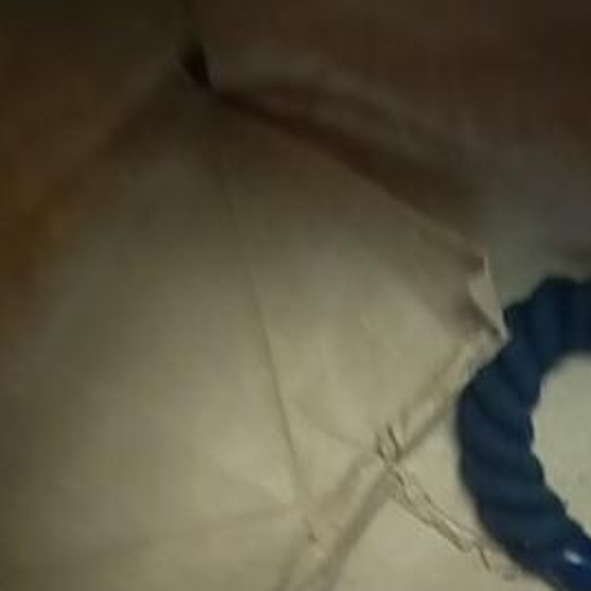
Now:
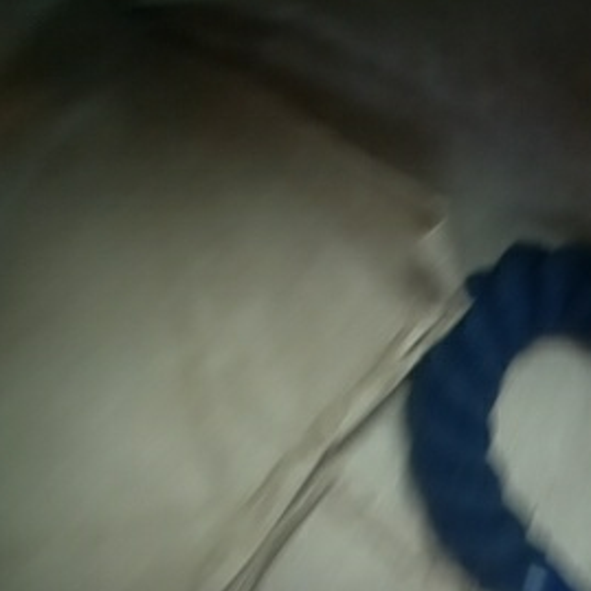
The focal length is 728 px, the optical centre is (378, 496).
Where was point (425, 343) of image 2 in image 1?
[475, 364]
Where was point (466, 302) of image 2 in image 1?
[506, 328]
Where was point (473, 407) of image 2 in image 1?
[515, 414]
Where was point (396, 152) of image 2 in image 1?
[441, 200]
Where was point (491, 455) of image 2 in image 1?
[531, 453]
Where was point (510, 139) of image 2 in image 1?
[538, 186]
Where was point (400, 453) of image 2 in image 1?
[454, 455]
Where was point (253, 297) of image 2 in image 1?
[325, 327]
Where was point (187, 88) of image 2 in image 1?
[260, 150]
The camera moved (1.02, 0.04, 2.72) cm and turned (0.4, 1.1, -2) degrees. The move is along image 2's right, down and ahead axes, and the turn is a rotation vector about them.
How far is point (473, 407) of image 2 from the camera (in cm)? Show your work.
Match in image 1: (515, 414)
Lens distortion: small
Without the rotation = (515, 414) rotated by (-0.4, -1.1, 2) degrees = (503, 424)
Parallax in x = 503 - 473 = 30 px
Pixels from centre = 503 - 378 = 125 px
Depth = (focal length × move right - pixels from centre × move ahead) / parallax = (728 × 1.02 - 125 × 2.72) / 30 = (742.56 - 340) / 30 = 402.56 / 30 = 13.4 cm
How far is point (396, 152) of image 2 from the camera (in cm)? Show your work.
Match in image 1: (441, 200)
Lens distortion: small
Without the rotation = (441, 200) rotated by (-0.4, -1.1, 2) degrees = (437, 208)
Parallax in y = 208 - 152 = 56 px
Pixels from centre = 208 - 496 = -288 px
Depth = (focal length × move down - pixels from centre × move ahead) / parallax = (728 × 0.04 - (-288) × 2.72) / 56 = (29.12 - (-783.36)) / 56 = 812.48 / 56 = 14.5 cm
